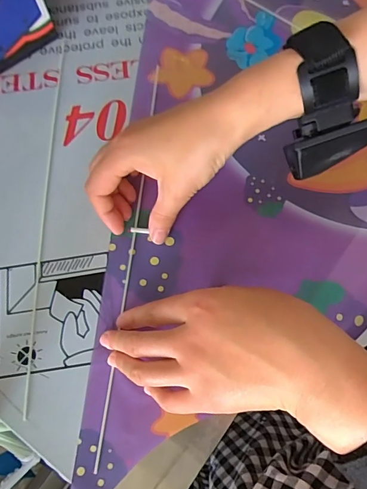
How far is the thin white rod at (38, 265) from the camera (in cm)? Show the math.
Endpoints: (63, 39), (23, 420)
Physical span: about 34.4 cm
Apparent span = sqrt((63 - 23)^2 + (420 - 39)^2) = 383 px
Focal length: about 390 px
Distance = focal length * physical span / apparent span = 390 * 34.4 / 383 = 35.0 cm
